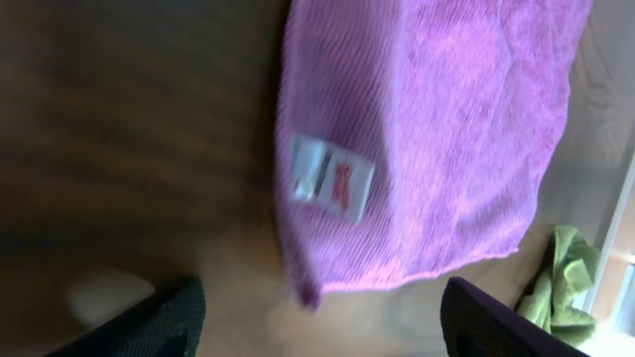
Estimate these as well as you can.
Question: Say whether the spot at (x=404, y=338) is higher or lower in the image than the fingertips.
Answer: Lower.

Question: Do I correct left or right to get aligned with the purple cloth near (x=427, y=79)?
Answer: Right.

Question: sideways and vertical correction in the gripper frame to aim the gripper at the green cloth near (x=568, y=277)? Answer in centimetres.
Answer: Right by 31.0 centimetres and down by 21.2 centimetres.

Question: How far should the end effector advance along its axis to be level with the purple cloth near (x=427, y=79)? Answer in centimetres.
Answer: 8.3 centimetres.

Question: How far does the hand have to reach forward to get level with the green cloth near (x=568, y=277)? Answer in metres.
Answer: 0.233 metres.

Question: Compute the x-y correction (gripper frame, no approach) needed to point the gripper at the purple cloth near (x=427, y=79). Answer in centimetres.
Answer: Right by 5.0 centimetres and up by 4.8 centimetres.

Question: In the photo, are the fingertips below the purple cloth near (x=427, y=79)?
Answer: Yes.

